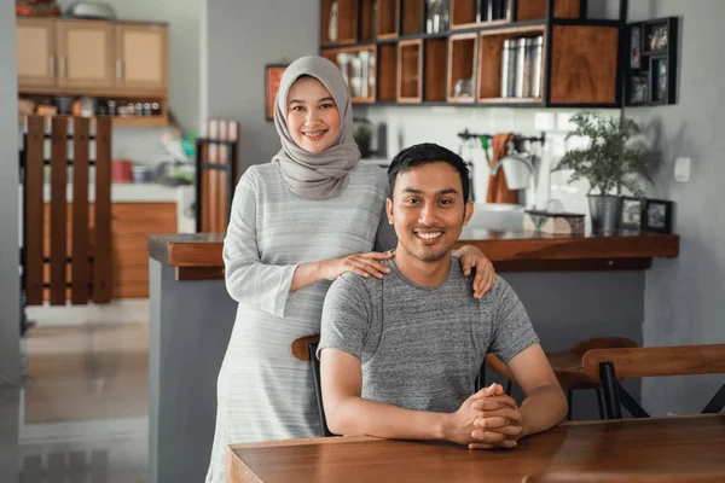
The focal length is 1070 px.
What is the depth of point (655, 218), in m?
4.27
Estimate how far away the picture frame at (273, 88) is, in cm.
729.3
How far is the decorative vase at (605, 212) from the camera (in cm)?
427.7
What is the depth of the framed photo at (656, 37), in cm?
426.6
